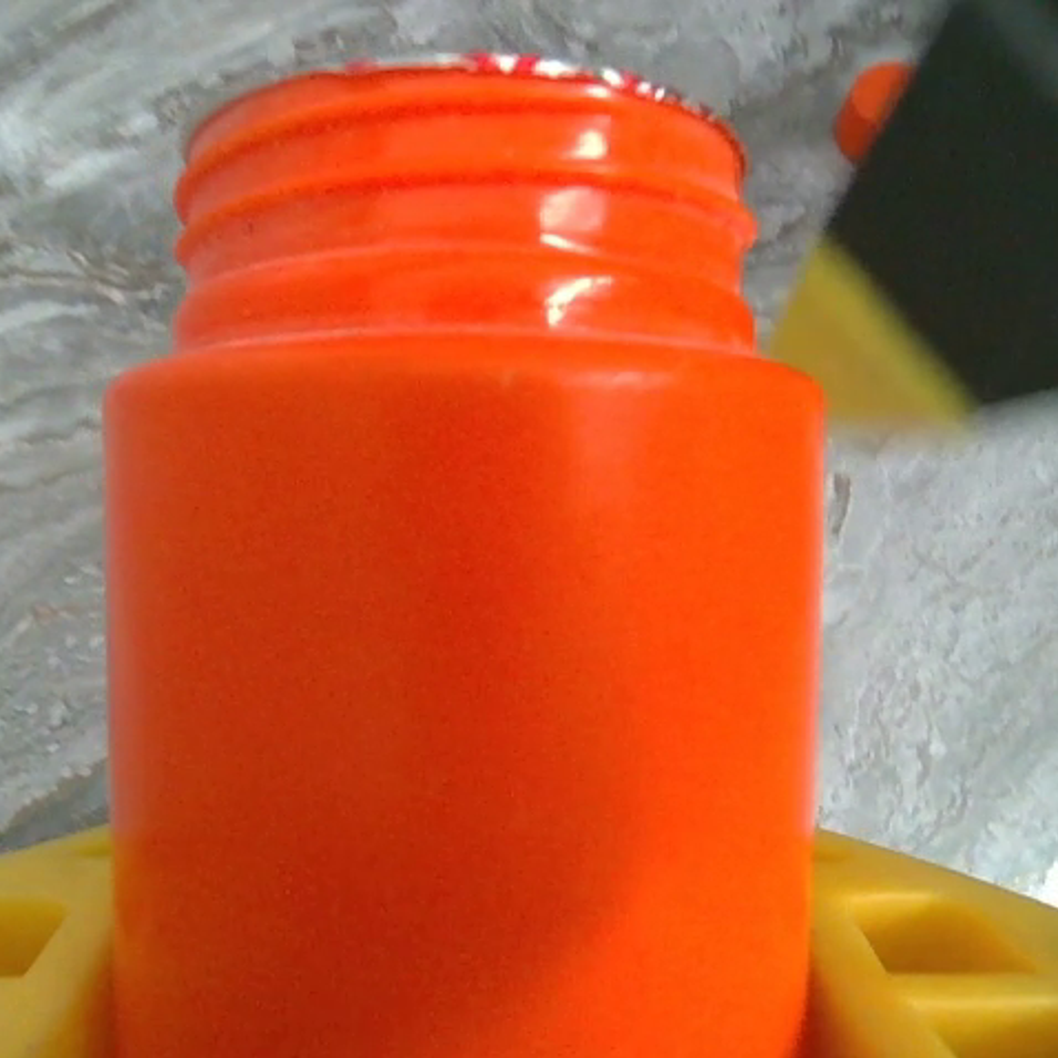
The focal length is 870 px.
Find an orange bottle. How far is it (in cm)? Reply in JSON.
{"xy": [465, 474], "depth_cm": 5.0}
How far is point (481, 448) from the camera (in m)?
0.050
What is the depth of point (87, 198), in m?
0.341
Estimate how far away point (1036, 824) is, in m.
0.228
